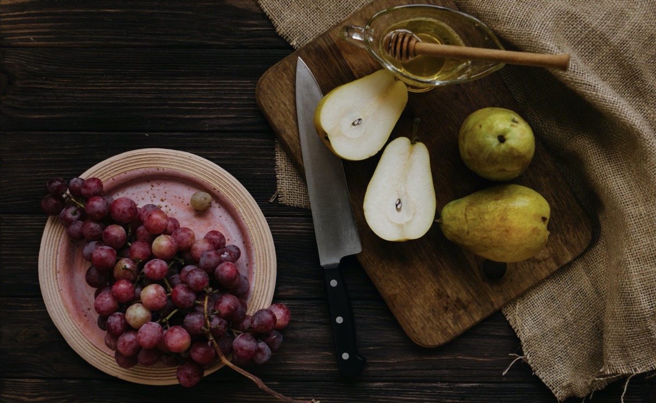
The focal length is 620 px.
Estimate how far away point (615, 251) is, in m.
0.609
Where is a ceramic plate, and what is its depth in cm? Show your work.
Position in the image: (174, 199)
Opposite edges: (52, 320), (239, 184)
Size in the image = sqrt((239 - 52)**2 + (320 - 184)**2) = 231 px
Real size ~ 23.3 cm
Depth = focal length * real size / size in the image = 620 * 23.3 / 231 = 62.5 cm
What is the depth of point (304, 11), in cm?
63.2
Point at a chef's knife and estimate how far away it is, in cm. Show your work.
Position in the image: (330, 218)
Opposite edges: (298, 58), (353, 375)
Size in the image = sqrt((353 - 298)**2 + (375 - 58)**2) = 322 px
Real size ~ 32.0 cm
Depth = focal length * real size / size in the image = 620 * 32.0 / 322 = 61.6 cm
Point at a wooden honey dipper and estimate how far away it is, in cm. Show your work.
Position in the image: (419, 48)
Opposite edges: (383, 44), (568, 64)
Size in the image = sqrt((568 - 383)**2 + (64 - 44)**2) = 186 px
Real size ~ 16.3 cm
Depth = focal length * real size / size in the image = 620 * 16.3 / 186 = 54.3 cm
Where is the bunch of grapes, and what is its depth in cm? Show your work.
Position in the image: (163, 284)
Opposite edges: (47, 187), (262, 363)
Size in the image = sqrt((262 - 47)**2 + (363 - 187)**2) = 278 px
Real size ~ 25.6 cm
Depth = focal length * real size / size in the image = 620 * 25.6 / 278 = 57.1 cm
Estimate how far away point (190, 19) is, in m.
0.642
